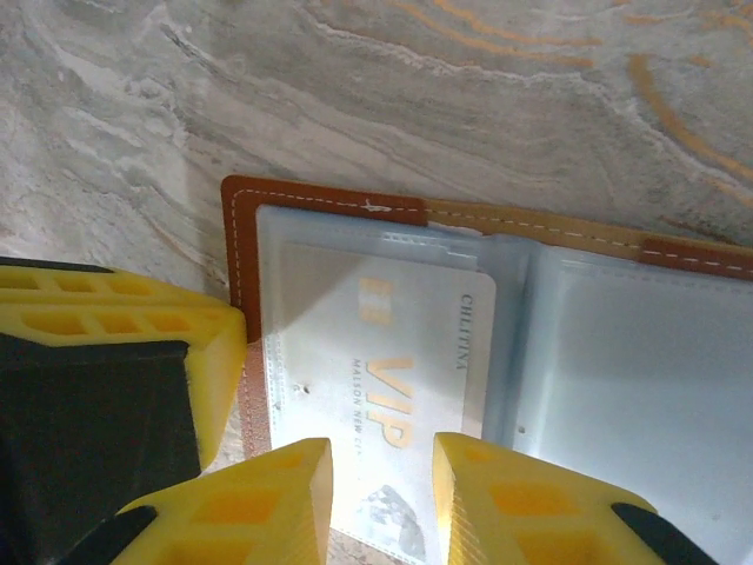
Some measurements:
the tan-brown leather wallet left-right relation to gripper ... left
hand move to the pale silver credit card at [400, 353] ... right by 0.00 metres, up by 0.01 metres, forward by 0.02 metres
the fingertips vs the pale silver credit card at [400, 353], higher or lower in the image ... lower
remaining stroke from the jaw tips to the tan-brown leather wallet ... 0.05 metres
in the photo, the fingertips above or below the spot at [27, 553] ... above
